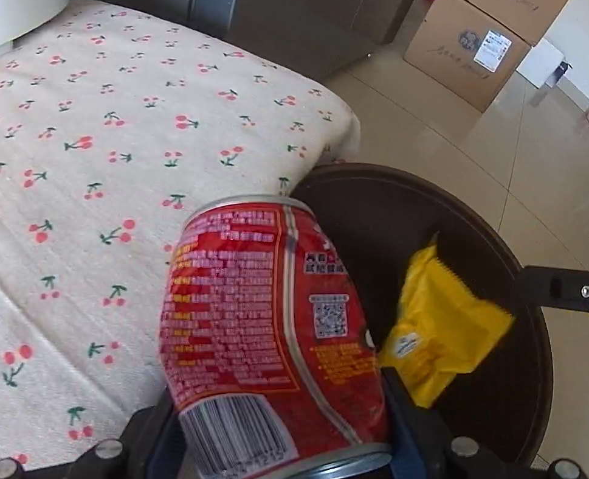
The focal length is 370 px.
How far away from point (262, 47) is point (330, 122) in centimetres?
32.0

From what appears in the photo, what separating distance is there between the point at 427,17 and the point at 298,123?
3.397 feet

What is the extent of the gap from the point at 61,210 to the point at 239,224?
0.379ft

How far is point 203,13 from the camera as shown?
406 millimetres

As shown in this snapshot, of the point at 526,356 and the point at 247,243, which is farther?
the point at 526,356

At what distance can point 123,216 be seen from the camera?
0.167 metres

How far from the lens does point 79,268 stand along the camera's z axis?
0.145 m

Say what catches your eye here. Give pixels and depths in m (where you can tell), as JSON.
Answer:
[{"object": "wrapper", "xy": [440, 325], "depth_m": 0.230}, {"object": "cherry-print cloth", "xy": [27, 203], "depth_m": 0.157}, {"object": "brown round trash bin", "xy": [513, 264]}, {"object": "dented red drink can", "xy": [270, 337], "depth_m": 0.091}]

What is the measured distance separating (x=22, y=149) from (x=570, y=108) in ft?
8.451

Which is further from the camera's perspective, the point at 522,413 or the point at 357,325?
the point at 522,413

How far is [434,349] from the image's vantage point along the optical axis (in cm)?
22.5

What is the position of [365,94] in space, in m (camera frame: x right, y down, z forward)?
(0.177, -0.366, 0.876)

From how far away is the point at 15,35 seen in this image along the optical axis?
0.229m

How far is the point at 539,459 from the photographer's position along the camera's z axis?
0.475 meters

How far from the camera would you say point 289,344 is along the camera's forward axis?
0.299 feet

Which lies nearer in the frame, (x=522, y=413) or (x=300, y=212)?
(x=300, y=212)

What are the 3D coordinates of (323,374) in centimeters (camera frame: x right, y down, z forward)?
(0.8, 3.4, 9.0)

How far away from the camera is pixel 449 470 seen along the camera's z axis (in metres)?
0.068
